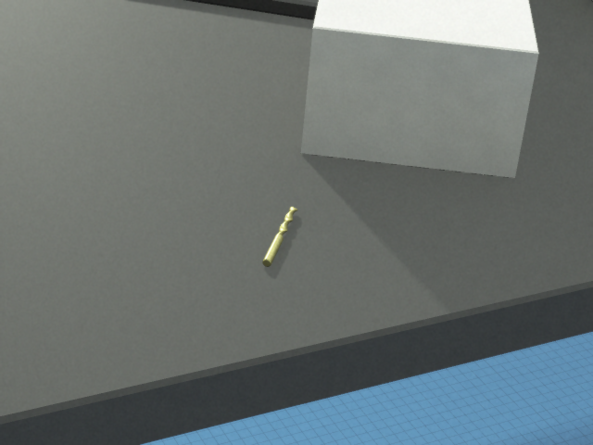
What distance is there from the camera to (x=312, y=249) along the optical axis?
59.8 cm

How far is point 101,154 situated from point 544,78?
0.942 ft

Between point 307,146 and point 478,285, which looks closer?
point 478,285

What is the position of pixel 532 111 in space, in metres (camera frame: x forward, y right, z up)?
(0.751, 0.135, 0.063)

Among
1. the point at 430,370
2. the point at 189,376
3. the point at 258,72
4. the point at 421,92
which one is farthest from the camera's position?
the point at 258,72

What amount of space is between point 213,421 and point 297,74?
29.5 cm

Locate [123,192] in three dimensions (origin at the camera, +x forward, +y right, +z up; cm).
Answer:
(62.9, -8.3, 1.4)

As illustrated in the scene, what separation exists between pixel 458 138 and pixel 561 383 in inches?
60.44

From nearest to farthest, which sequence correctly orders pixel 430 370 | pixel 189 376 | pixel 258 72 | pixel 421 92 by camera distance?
pixel 189 376
pixel 430 370
pixel 421 92
pixel 258 72

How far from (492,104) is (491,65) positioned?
21 millimetres

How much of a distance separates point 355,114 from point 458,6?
0.082 m

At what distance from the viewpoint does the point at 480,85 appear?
652 mm

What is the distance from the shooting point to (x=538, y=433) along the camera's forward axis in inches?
79.24

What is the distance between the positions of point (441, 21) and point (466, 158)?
0.070 metres

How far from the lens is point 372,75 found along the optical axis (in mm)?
654

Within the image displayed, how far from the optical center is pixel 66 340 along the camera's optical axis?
0.522 m

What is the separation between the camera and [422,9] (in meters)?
0.677

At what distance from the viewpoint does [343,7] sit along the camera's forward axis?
2.198 ft

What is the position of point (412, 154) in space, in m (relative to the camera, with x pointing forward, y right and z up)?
(0.674, 0.060, 0.035)

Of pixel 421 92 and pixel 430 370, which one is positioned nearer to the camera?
pixel 430 370

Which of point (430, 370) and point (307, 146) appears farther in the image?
point (307, 146)

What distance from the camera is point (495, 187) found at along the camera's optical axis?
2.184ft

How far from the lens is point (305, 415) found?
200.2cm
